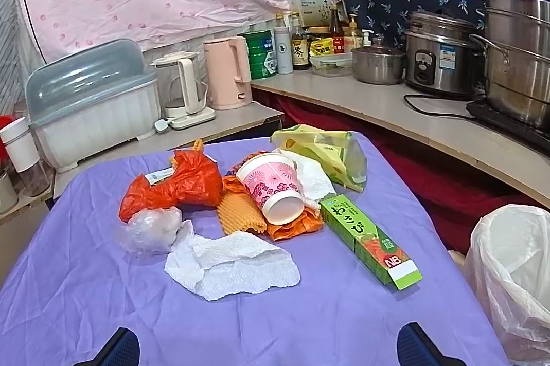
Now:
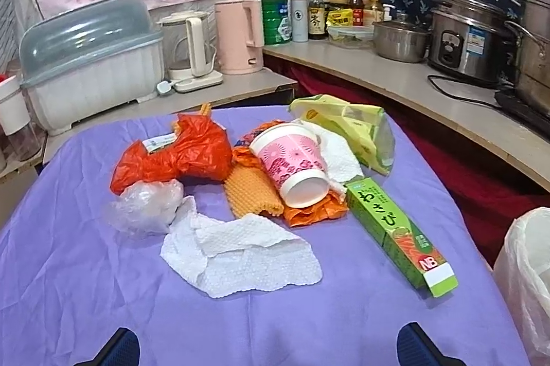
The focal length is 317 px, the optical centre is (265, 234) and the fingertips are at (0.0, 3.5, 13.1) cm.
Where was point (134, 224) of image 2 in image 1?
[141, 245]
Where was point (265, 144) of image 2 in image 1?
[249, 172]
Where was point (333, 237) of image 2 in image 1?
[311, 247]
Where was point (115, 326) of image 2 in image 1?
[117, 327]
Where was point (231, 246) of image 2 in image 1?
[223, 258]
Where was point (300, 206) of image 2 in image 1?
[280, 223]
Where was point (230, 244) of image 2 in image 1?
[222, 256]
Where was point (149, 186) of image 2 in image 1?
[153, 212]
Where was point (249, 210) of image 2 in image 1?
[237, 228]
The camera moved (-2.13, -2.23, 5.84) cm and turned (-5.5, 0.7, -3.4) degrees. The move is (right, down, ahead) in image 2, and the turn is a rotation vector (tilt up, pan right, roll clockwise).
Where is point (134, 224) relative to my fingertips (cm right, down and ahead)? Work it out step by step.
In image 1: (141, 245)
Lens distortion: small
Corrected for the turn = (141, 245) rotated by (5.5, -0.7, 3.4) degrees = (137, 207)
Shift in y = 207 − 224 = -17 px
Pixels from centre = 207 − 234 = -27 px
Depth = (focal length × move down − pixels from centre × move ahead) / shift = (317 × (-2.23) − (-27) × 5.84) / (-17) = (-706.91 − (-157.68)) / (-17) = -549.23 / (-17) = 32.3 cm
Right of the camera ≈ -14.2 cm
Down from the camera ≈ -1.1 cm
Offset = (right, down, depth) − fingertips = (-14.2, -1.1, 32.3) − (0.0, 3.5, 13.1) = (-14.2, -4.6, 19.2) cm
Would closing now pinch that exact spot? no
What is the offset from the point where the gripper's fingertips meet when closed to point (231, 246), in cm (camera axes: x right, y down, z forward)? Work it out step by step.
In image 1: (223, 258)
Lens distortion: small
Corrected for the turn = (223, 258) rotated by (5.5, -0.7, 3.4) degrees = (219, 225)
Shift in y = 225 − 246 = -21 px
Pixels from centre = 225 − 234 = -9 px
Depth = (focal length × move down − pixels from centre × move ahead) / shift = (317 × (-2.23) − (-9) × 5.84) / (-21) = (-706.91 − (-52.56)) / (-21) = -654.35 / (-21) = 31.2 cm
Right of the camera = (x − centre x) × depth / focal length = (231 − 265) × 31.2 / 317 = -3.3 cm
Down from the camera = (y − centre y) × depth / focal length = (246 − 234) × 31.2 / 317 = 1.2 cm
Offset = (right, down, depth) − fingertips = (-3.3, 1.2, 31.2) − (0.0, 3.5, 13.1) = (-3.3, -2.3, 18.1) cm
Would closing now pinch that exact spot? no
